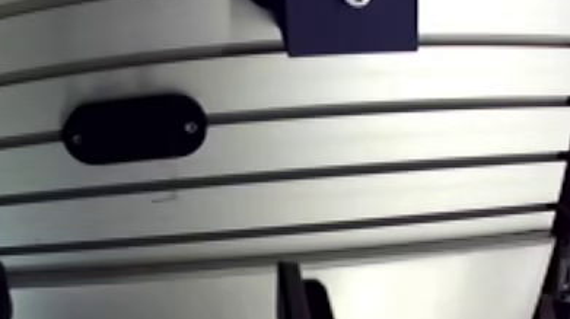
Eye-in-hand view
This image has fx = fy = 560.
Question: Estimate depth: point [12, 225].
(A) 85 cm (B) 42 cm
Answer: B

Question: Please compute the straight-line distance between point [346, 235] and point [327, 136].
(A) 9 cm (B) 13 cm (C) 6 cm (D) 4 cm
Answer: A

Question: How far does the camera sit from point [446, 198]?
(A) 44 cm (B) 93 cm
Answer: A

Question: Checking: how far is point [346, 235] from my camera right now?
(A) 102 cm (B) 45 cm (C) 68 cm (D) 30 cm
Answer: B

